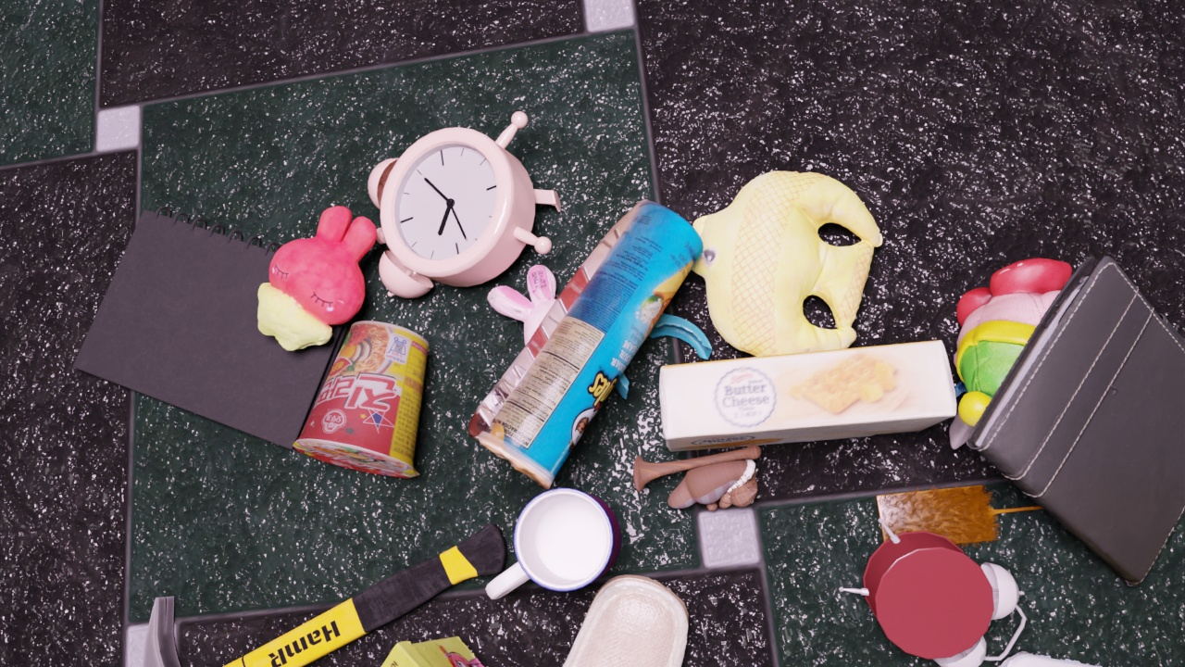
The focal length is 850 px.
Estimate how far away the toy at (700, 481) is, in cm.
68.1
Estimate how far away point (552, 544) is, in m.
0.63
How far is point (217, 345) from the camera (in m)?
0.77
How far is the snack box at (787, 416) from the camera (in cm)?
65.5
